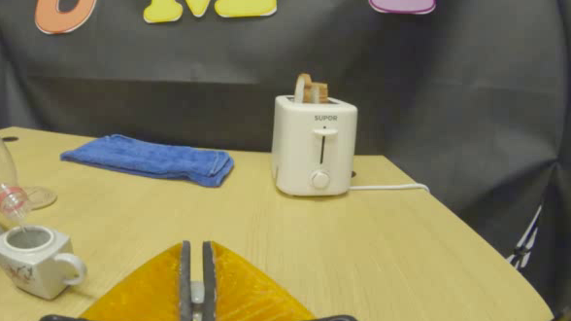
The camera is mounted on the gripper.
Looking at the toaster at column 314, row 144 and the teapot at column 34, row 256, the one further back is the toaster.
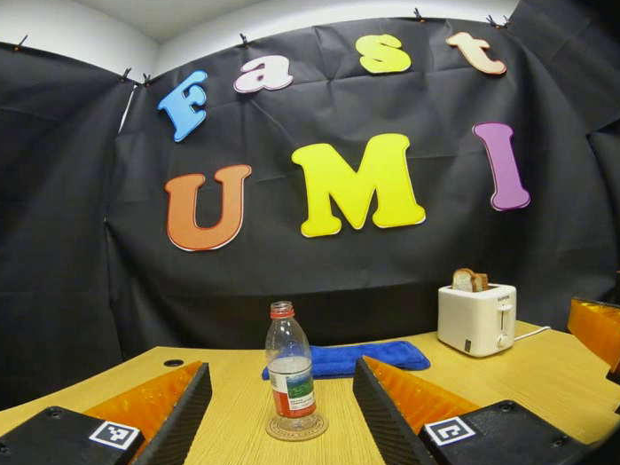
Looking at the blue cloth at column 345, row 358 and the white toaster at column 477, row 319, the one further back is the blue cloth.
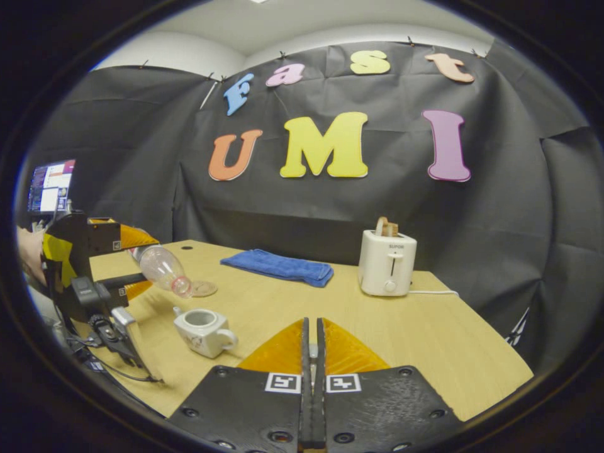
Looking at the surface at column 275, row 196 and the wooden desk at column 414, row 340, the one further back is the surface at column 275, row 196.
